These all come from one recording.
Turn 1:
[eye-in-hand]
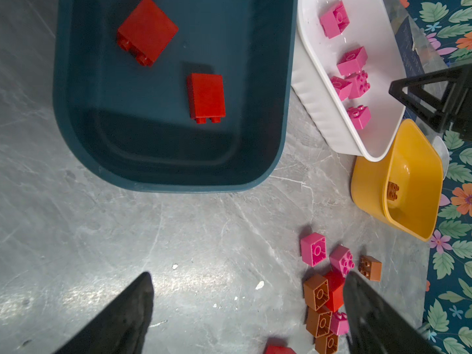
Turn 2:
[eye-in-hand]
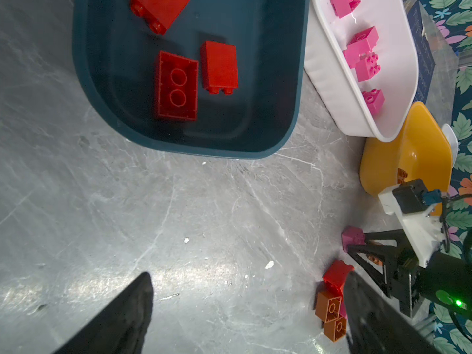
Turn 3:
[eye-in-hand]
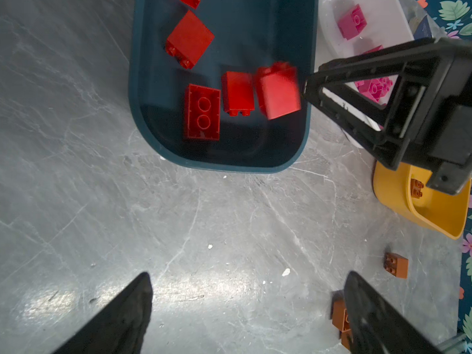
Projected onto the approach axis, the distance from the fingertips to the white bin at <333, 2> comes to 33 centimeters.
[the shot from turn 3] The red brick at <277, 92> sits 15 centimeters from the gripper's fingertips.
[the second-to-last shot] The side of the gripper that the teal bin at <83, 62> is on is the left.
